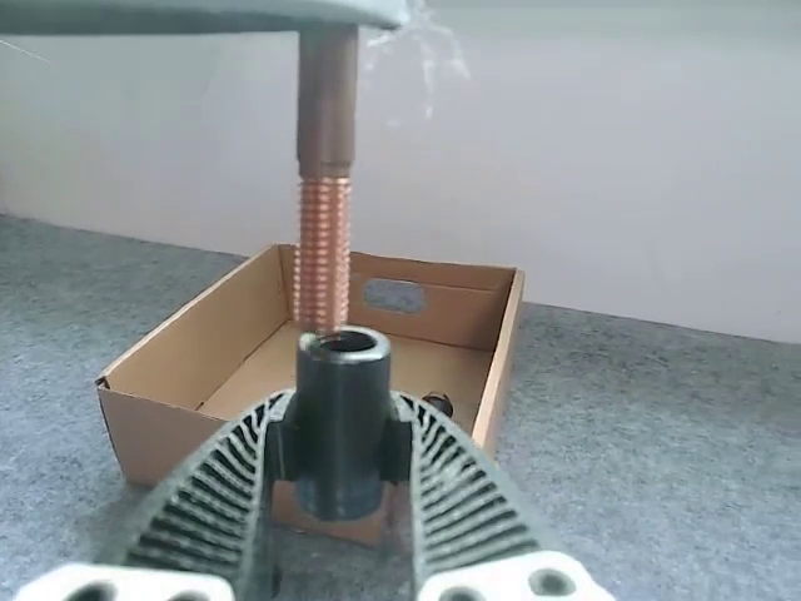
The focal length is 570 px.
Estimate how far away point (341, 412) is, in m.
0.108
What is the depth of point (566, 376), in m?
0.382
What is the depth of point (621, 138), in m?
0.394
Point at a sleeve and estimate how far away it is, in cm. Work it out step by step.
Location: (341, 374)
Opposite edges: (285, 419), (384, 426)
Apparent size = sqrt((384 - 285)^2 + (426 - 419)^2) = 99 px
Actual size: about 2.0 cm
Distance = focal length * actual size / apparent size = 570 * 2.0 / 99 = 11.5 cm
